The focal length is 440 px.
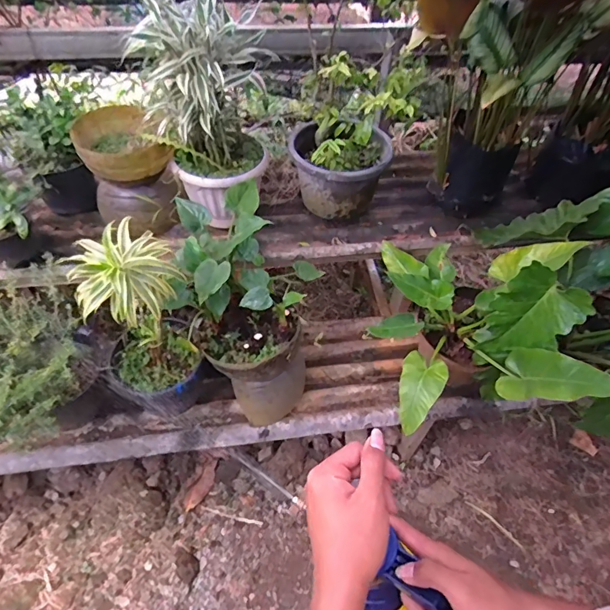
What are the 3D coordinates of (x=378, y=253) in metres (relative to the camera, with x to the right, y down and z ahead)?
(0.205, -0.145, 1.231)

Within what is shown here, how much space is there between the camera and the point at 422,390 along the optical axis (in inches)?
40.85

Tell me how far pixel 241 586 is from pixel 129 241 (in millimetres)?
1055

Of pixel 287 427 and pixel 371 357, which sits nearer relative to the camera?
pixel 287 427

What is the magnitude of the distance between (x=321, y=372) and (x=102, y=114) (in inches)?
37.42

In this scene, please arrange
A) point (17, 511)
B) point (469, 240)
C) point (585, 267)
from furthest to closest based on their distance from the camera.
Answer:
point (17, 511) > point (469, 240) > point (585, 267)

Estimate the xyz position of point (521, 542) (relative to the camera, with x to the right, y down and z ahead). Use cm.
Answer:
(66.5, 73.0, 136.2)

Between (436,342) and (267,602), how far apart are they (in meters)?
0.87

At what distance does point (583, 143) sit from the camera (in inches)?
51.63

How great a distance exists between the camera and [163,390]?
1060 mm

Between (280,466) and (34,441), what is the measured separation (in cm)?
70.9

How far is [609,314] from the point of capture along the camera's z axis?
1.24 metres

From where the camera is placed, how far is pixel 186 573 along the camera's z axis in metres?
1.31

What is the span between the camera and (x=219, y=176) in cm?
111.8

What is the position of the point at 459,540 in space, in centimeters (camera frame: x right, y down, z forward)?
(47.1, 71.6, 135.3)

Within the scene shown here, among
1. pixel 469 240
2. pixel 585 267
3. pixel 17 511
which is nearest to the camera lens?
pixel 585 267

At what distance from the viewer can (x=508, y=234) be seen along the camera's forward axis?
116.6 centimetres

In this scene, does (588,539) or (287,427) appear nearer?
(287,427)

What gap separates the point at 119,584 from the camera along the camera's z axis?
4.229 feet

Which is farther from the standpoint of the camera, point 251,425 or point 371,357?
point 371,357

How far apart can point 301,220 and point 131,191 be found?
46.6 cm

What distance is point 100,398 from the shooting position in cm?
122.8

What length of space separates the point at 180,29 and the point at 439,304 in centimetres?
83.2
